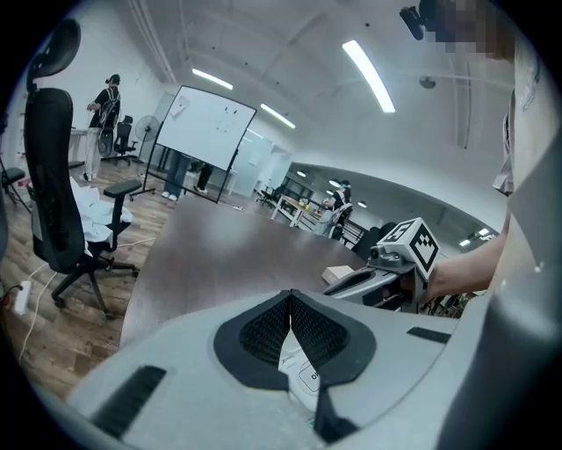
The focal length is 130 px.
- camera-to-surface at x=293, y=187 distance: 532 cm
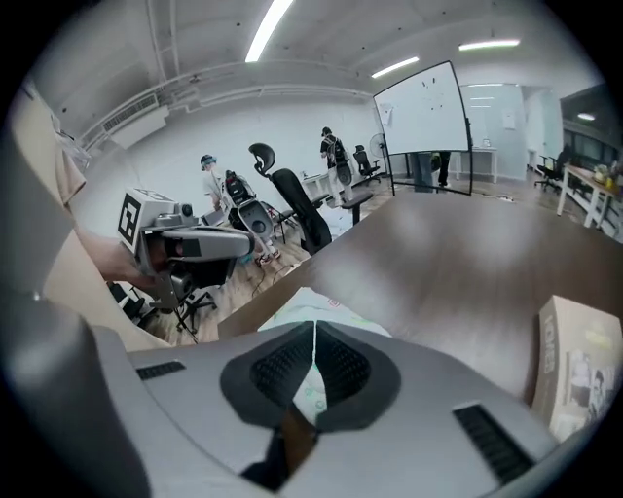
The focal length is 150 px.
- camera-to-surface at x=274, y=177 distance: 85 cm
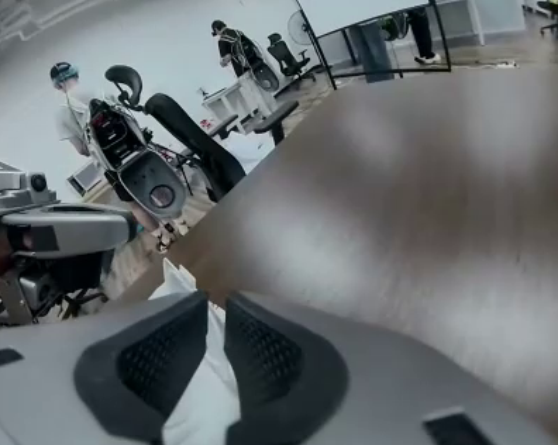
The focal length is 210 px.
- camera-to-surface at x=275, y=231 distance: 26 cm
